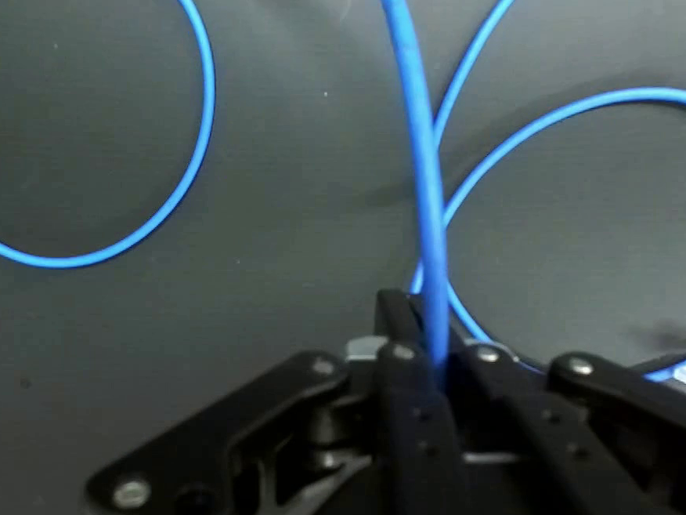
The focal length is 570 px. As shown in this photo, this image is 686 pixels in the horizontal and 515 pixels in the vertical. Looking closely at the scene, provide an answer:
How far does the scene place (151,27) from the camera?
0.308 meters

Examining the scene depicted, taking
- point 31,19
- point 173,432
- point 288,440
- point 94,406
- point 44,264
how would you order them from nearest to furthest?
point 173,432
point 288,440
point 31,19
point 44,264
point 94,406

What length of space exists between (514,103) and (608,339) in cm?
14.9

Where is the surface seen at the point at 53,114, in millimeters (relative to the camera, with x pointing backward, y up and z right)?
(-325, 83, -168)

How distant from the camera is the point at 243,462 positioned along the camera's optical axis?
9.5 cm

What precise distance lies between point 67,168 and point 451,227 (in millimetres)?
228

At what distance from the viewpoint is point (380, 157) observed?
32.2cm

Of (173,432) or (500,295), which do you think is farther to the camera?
(500,295)

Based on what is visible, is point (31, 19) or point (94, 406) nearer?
point (31, 19)

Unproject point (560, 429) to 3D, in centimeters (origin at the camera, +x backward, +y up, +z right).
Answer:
(-9.7, -2.8, 3.6)

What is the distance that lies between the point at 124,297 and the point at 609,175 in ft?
0.959

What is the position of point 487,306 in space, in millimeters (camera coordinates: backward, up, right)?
(-345, -29, 85)

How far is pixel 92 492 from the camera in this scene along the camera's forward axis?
0.267 ft

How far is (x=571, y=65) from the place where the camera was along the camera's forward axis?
0.303 meters

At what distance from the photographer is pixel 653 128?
0.310m

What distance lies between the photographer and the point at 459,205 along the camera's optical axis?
32.8 centimetres

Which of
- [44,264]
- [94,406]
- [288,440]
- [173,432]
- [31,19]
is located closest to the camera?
[173,432]

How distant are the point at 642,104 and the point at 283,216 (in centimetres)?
19.8

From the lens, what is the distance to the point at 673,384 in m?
0.351

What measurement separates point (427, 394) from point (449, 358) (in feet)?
0.101

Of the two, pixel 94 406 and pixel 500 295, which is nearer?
pixel 500 295

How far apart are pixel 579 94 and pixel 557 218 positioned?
6.6 centimetres

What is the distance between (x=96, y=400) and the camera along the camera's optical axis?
1.255 feet
